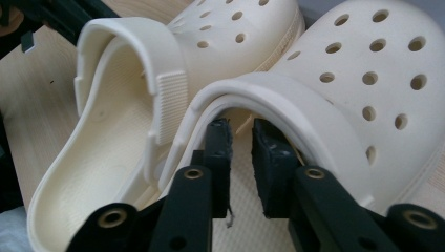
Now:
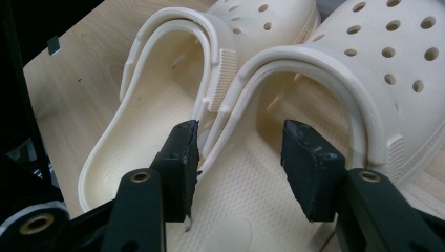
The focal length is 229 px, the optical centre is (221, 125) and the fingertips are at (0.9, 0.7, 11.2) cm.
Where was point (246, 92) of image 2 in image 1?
[201, 126]
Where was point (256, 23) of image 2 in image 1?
[227, 34]
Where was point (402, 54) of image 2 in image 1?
[385, 81]
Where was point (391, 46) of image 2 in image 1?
[374, 71]
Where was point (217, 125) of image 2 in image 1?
[173, 157]
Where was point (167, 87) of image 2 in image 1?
[132, 102]
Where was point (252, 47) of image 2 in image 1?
[219, 64]
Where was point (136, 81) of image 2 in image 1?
[95, 97]
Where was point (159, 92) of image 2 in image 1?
[125, 106]
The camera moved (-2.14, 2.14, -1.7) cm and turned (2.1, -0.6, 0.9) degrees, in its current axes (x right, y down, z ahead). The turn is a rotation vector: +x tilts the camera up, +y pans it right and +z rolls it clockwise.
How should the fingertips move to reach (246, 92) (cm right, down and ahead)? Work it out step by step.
Same point in image 1: (201, 126)
Lens distortion: small
With the camera's turn undone = (201, 126) rotated by (-2.1, 0.6, -0.9) degrees = (203, 135)
Shift in x = 203 - 246 = -43 px
Pixels from centre = 203 - 221 = -18 px
Depth = (focal length * move right - pixels from centre * move ahead) / shift = (229 * (-2.14) - (-18) * (-1.7)) / (-43) = (-490.06 - 30.6) / (-43) = -520.66 / (-43) = 12.1 cm
Right of the camera = (x - centre x) * depth / focal length = (246 - 221) * 12.1 / 229 = 1.3 cm
Down from the camera = (y - centre y) * depth / focal length = (92 - 125) * 12.1 / 229 = -1.7 cm
From the fingertips = (right, down, depth) - fingertips = (1.3, -1.7, 12.1) - (0.9, 0.7, 11.2) = (0.4, -2.4, 0.9) cm
Would closing now pinch that exact spot? no
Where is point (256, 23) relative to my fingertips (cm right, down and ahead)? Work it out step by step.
Same point in image 1: (227, 34)
Lens distortion: small
With the camera's turn undone = (227, 34) rotated by (-2.1, 0.6, -0.9) degrees = (228, 43)
Shift in x = 228 - 256 = -28 px
Pixels from centre = 228 - 221 = 7 px
Depth = (focal length * move right - pixels from centre * move ahead) / shift = (229 * (-2.14) - 7 * (-1.7)) / (-28) = (-490.06 - (-11.9)) / (-28) = -478.16 / (-28) = 17.1 cm
Right of the camera = (x - centre x) * depth / focal length = (256 - 221) * 17.1 / 229 = 2.6 cm
Down from the camera = (y - centre y) * depth / focal length = (23 - 125) * 17.1 / 229 = -7.6 cm
From the fingertips = (right, down, depth) - fingertips = (2.6, -7.6, 17.1) - (0.9, 0.7, 11.2) = (1.7, -8.3, 5.9) cm
Would closing now pinch that exact spot? no
